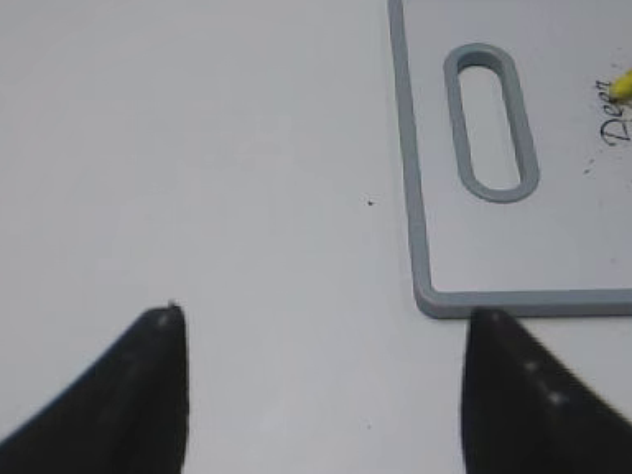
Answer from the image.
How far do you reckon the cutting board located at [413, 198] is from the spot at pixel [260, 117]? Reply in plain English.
It comes to 10.1 centimetres.

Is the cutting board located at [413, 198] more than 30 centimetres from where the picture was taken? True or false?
true

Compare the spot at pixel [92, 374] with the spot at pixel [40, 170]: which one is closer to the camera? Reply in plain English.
The spot at pixel [92, 374], I think.

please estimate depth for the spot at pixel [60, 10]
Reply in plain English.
Looks like 50.3 centimetres.

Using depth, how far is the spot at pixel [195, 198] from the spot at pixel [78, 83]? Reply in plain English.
Approximately 11.5 centimetres.

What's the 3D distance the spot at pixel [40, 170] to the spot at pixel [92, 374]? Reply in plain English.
Roughly 35.9 centimetres in a straight line.

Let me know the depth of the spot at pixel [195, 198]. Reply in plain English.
I'd estimate 41.7 centimetres.

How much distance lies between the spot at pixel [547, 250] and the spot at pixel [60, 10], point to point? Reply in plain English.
It comes to 33.2 centimetres.

